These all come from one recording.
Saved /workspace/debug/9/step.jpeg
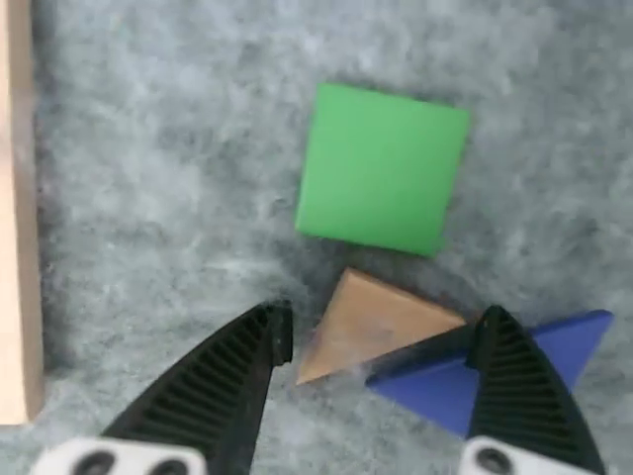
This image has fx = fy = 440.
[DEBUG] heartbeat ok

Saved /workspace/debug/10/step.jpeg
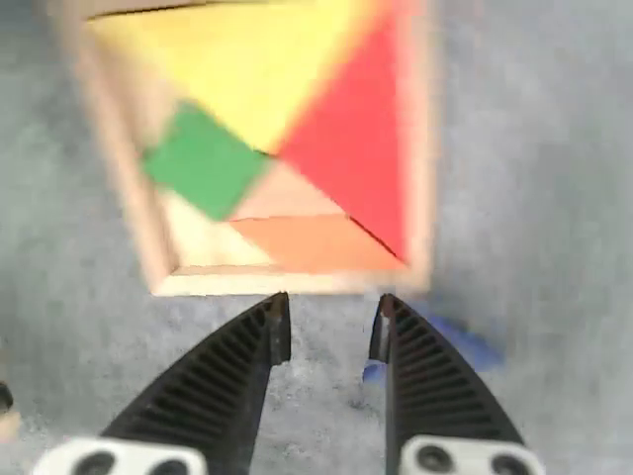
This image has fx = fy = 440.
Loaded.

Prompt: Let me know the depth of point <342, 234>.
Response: About 0.183 metres

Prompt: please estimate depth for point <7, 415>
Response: About 0.241 metres

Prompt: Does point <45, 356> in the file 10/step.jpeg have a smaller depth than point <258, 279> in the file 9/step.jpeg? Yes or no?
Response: No

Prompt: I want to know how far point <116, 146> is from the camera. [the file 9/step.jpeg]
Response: About 0.111 metres

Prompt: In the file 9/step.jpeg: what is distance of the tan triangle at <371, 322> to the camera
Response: About 0.117 metres

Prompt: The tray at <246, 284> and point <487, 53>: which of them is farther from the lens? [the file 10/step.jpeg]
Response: The tray at <246, 284>

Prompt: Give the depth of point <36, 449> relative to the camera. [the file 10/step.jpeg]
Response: About 0.257 metres

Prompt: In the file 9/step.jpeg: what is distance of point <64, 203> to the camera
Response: About 0.113 metres

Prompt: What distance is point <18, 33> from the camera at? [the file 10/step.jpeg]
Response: About 0.157 metres

